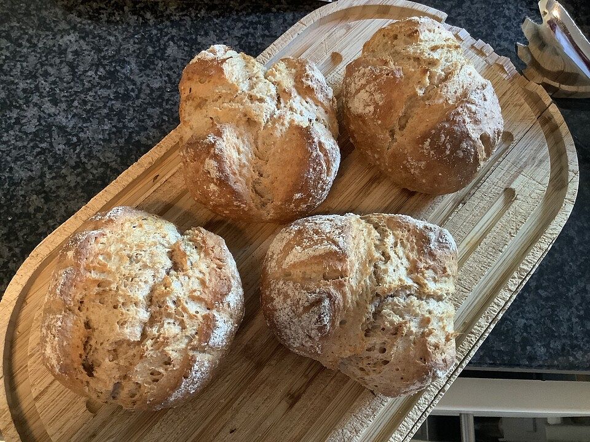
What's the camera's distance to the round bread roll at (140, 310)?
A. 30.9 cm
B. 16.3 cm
A
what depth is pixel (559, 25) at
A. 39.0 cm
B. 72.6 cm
A
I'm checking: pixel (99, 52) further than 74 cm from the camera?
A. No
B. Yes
A
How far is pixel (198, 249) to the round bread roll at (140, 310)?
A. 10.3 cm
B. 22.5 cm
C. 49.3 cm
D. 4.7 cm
D
